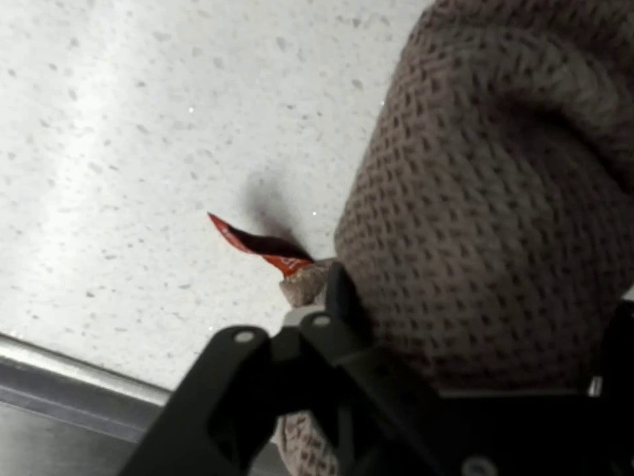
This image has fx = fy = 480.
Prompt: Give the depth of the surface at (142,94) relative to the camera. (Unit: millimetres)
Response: It's roughly 152 millimetres from the lens.

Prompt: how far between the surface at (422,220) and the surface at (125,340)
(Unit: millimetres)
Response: It's about 149 millimetres.

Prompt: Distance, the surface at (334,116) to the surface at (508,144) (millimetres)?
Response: ~61 millimetres

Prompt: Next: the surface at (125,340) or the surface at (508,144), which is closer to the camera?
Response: the surface at (508,144)

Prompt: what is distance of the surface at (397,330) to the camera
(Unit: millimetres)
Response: Depth: 118 millimetres.

